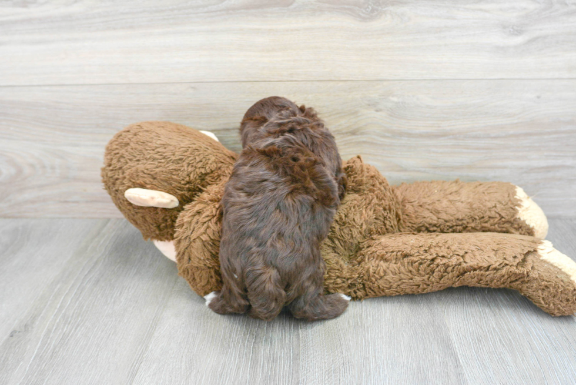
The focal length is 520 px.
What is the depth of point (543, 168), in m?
0.77
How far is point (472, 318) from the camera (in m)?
0.63
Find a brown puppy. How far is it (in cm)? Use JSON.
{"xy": [280, 216], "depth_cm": 56.1}
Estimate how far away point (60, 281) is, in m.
0.71
